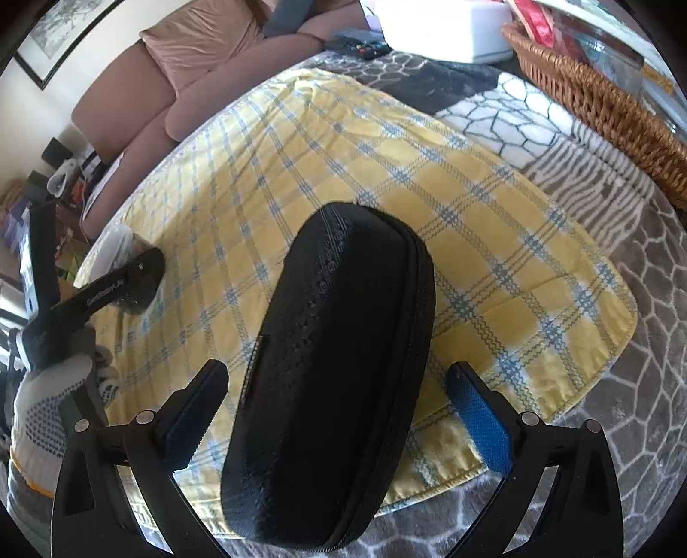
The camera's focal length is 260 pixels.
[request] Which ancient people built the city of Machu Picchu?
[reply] The Inca
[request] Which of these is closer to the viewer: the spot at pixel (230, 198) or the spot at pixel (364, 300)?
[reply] The spot at pixel (364, 300)
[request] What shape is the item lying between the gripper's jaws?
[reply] Long with rounded ends
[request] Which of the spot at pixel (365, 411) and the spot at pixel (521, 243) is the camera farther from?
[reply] The spot at pixel (521, 243)
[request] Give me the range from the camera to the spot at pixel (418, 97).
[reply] 20.0 centimetres
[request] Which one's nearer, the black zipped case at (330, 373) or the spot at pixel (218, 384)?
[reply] The black zipped case at (330, 373)
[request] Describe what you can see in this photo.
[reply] A black case lies on a yellow and blue checked cloth, with the gripper's two jaws on either side of it. The cloth is on top of a patterned grey surface, and a gloved hand holds another gripper at the left. A brownish-pink sofa is in the background.
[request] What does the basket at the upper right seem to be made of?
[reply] Woven wicker
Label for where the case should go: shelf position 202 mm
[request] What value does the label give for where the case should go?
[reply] The label gives 202 mm.
